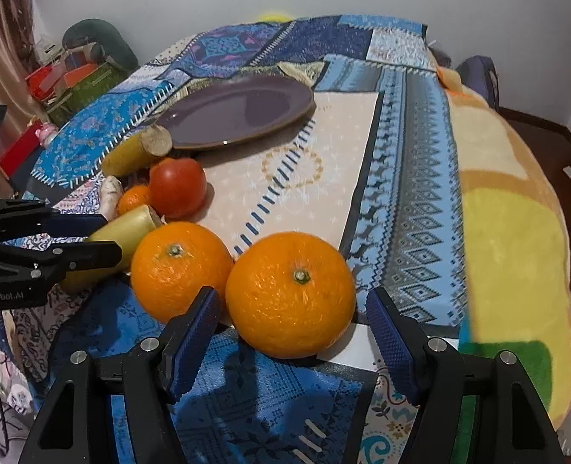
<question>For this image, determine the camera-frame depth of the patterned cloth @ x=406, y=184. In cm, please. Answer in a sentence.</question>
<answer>That's 19.1cm.</answer>
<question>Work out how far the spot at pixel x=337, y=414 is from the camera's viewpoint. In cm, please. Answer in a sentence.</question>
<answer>It's roughly 11.2cm from the lens.</answer>
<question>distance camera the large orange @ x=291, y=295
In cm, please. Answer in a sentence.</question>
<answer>I'd say 10.2cm.</answer>
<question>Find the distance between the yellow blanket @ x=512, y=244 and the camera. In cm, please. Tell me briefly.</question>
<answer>Maybe 14.5cm.</answer>
